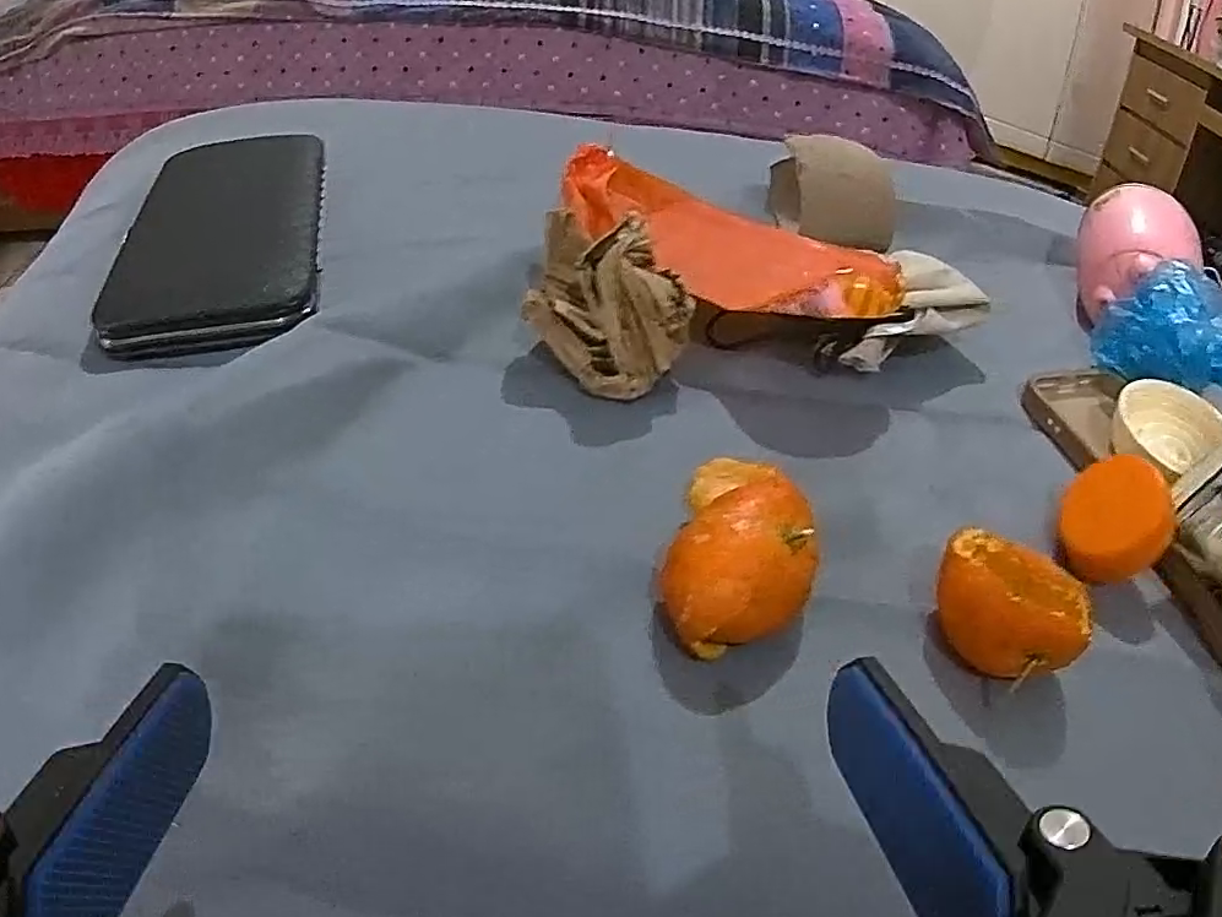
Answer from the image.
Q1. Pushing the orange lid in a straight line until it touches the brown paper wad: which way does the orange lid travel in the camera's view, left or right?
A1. left

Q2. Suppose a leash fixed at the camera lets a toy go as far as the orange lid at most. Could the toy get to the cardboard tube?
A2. no

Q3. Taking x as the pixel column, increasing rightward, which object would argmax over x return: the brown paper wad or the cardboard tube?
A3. the cardboard tube

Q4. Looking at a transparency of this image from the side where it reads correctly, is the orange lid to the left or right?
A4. right

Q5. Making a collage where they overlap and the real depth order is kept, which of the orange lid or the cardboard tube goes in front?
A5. the orange lid

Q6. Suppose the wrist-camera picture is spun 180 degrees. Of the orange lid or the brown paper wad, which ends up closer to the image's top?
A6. the orange lid

